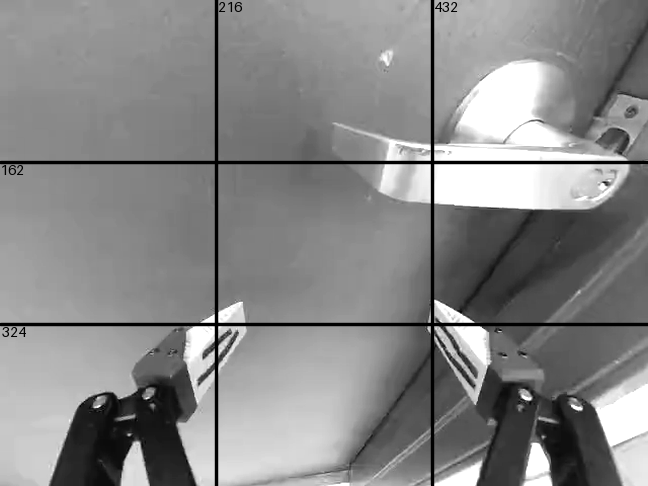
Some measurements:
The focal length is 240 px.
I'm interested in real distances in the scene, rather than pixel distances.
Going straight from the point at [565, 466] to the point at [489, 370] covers 4.0 centimetres.
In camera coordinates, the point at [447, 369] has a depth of 33.2 centimetres.
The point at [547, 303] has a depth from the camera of 19.4 centimetres.
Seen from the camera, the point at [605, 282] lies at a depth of 15.9 centimetres.
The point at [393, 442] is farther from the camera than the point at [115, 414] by 37.3 centimetres.
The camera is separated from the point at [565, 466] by 8.8 centimetres.
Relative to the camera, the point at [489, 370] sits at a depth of 11.4 centimetres.
